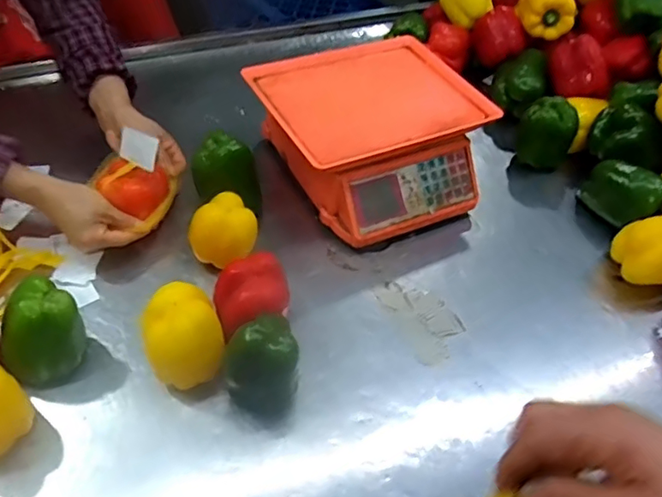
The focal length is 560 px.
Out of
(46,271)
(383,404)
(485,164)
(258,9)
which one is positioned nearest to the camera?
(383,404)

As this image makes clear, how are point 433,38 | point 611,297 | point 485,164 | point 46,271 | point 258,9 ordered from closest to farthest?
point 46,271, point 611,297, point 485,164, point 433,38, point 258,9

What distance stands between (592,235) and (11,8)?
0.953 m

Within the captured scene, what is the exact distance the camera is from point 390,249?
0.766 m

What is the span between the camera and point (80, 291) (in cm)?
67.1

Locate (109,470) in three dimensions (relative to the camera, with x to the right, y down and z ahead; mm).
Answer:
(-214, 215, 538)

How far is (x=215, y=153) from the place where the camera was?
694 mm

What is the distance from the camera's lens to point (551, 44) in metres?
0.964

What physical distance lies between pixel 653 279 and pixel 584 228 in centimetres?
12.5

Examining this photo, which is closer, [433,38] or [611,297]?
[611,297]

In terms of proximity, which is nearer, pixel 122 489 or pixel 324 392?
pixel 122 489

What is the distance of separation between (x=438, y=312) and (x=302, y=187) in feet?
0.857

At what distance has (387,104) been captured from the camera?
0.788m

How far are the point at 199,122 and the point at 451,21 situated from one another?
1.664 ft

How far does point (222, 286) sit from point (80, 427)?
195 millimetres

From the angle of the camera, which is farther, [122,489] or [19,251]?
[19,251]

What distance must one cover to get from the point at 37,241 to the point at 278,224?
30.5cm

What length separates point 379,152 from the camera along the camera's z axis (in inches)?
28.30

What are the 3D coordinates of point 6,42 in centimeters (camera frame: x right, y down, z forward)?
(-52.2, -33.1, 89.7)

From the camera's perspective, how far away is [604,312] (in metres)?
0.728

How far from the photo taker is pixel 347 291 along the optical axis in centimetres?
69.6

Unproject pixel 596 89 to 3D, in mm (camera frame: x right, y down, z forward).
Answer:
(420, -252, 882)

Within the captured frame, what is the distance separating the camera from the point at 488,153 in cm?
91.0
